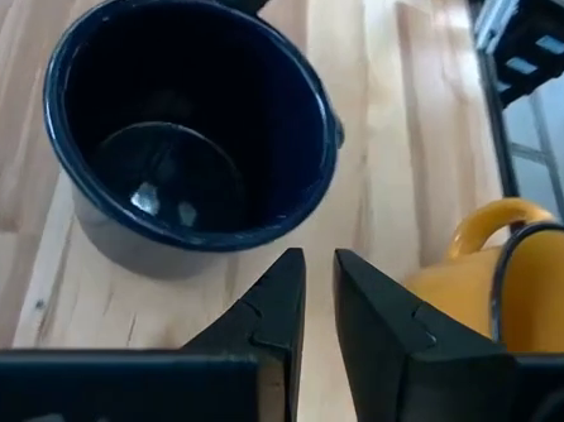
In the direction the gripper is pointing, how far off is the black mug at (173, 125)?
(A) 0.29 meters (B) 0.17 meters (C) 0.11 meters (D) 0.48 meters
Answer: C
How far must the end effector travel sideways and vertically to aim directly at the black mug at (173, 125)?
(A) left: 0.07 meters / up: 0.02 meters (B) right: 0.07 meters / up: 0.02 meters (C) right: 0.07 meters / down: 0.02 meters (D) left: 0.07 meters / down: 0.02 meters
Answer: A
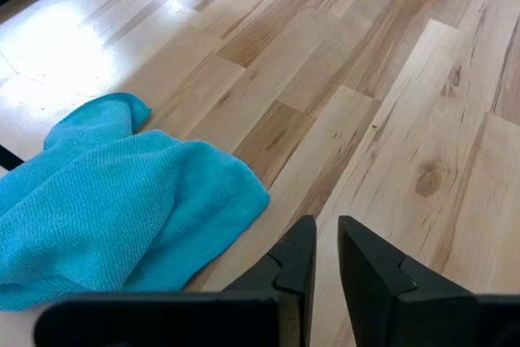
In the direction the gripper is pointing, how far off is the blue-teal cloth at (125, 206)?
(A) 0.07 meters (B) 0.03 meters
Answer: A
